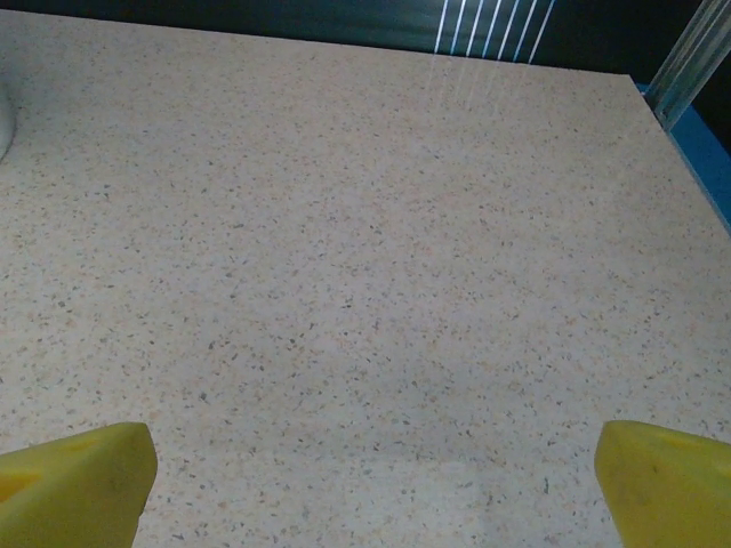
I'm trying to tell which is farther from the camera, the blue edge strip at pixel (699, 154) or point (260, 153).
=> That's the blue edge strip at pixel (699, 154).
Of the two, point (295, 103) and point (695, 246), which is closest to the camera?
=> Point (695, 246) is the nearer one.
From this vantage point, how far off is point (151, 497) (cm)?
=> Estimated at 21.5 cm.
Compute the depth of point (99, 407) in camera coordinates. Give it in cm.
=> Point (99, 407) sits about 23.8 cm away.
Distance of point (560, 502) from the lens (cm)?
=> Somewhere near 23.1 cm.
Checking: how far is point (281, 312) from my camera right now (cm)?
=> Maybe 28.3 cm.
